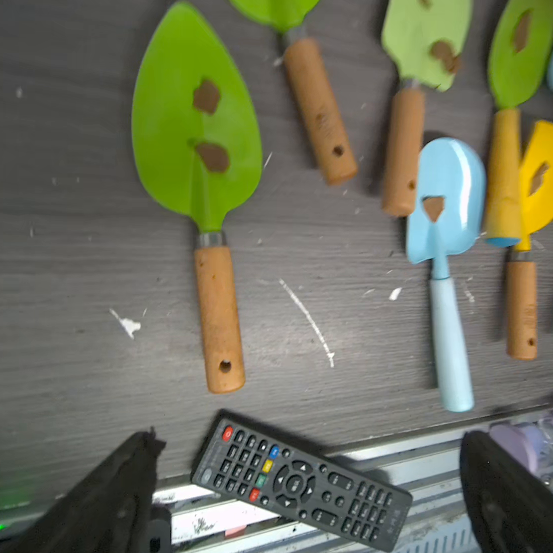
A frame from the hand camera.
- hand-frame displacement to the lime-green hand trowel at (197, 147) (centimeters): 6.0 to the left / 5.7 up / 13.8 forward
